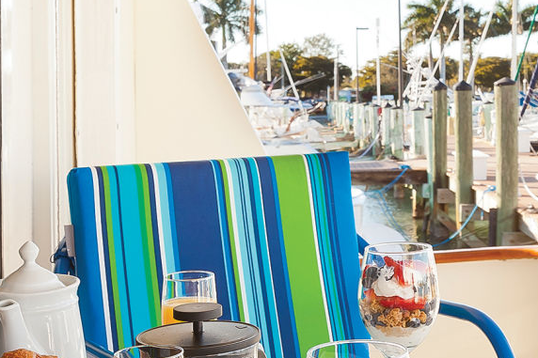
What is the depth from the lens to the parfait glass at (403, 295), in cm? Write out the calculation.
Opposite edges: (406, 241), (406, 348)
Actual size parallel to the image plane ≈ 12.8 cm
Apparent size = 348 - 241 = 107 px
Focal length ≈ 1000 px
Distance = focal length × actual size / apparent size = 1000 × 12.8 / 107 = 119.6 cm
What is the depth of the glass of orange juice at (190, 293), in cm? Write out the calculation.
Opposite edges: (162, 297), (217, 297)
Actual size parallel to the image plane ≈ 6.8 cm
Apparent size = 217 - 162 = 55 px
Distance = focal length × actual size / apparent size = 1000 × 6.8 / 55 = 123.6 cm
